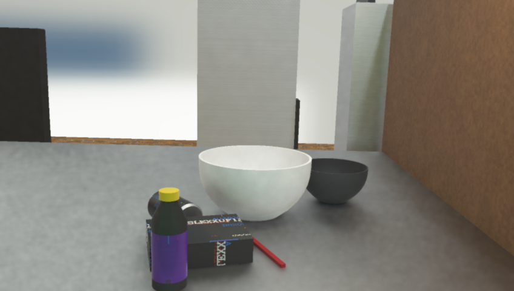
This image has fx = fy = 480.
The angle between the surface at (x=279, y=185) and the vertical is 7°.
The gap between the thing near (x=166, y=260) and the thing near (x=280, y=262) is 16.3 cm.
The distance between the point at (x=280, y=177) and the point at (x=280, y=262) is 19.9 cm.
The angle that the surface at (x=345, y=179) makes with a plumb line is 5°.
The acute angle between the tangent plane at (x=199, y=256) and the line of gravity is 0°.
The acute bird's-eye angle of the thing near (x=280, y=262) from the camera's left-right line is 64°.
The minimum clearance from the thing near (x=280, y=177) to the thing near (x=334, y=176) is 1.8 cm.
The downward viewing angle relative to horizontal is 11°.
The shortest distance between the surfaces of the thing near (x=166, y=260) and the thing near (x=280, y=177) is 22.7 cm.
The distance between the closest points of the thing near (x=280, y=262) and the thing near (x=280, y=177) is 4.3 cm.
